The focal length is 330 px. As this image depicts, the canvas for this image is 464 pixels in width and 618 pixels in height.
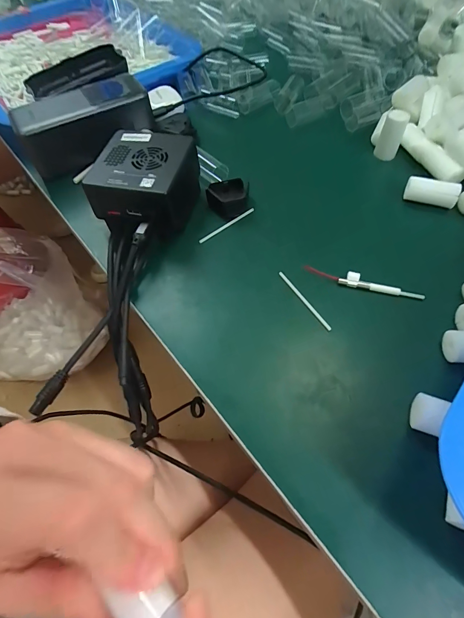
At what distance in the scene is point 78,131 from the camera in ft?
1.08

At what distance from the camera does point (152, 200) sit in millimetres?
258

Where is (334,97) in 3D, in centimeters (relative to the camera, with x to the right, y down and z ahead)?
(11.7, -24.0, 37.7)

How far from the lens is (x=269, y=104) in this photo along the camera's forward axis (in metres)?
0.40

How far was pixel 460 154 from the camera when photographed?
0.29 m

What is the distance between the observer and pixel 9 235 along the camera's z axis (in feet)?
2.55

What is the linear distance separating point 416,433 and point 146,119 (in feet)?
1.24

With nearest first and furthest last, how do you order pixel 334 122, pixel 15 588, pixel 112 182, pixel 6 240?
pixel 15 588, pixel 112 182, pixel 334 122, pixel 6 240

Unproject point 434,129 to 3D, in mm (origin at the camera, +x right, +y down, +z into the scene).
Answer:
(190, -169, 312)

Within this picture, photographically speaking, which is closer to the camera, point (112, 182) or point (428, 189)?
point (112, 182)

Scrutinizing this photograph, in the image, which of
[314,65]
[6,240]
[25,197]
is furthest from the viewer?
[25,197]

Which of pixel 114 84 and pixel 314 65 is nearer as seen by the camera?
pixel 114 84

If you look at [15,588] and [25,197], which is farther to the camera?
[25,197]

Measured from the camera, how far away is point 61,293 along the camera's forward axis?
874mm

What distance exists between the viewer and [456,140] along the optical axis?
0.961 ft

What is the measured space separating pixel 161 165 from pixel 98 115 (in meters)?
0.12

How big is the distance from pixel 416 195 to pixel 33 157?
1.178 feet

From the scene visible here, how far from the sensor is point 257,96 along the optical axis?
39.5 centimetres

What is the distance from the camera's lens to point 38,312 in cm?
91.5

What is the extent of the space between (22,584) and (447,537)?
19.3 centimetres

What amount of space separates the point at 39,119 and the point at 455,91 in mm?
422

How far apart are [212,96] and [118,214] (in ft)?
0.68

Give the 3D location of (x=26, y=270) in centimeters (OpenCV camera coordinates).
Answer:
(-50.2, -9.4, 81.1)
